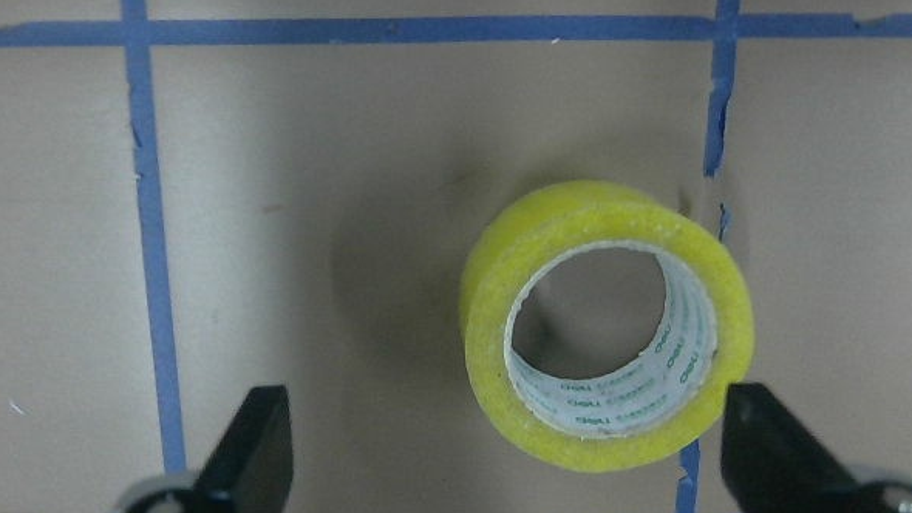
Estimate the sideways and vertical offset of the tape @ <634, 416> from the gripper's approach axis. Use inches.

Right 2.4 inches / down 2.7 inches

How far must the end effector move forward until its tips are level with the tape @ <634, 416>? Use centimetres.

13.4 centimetres

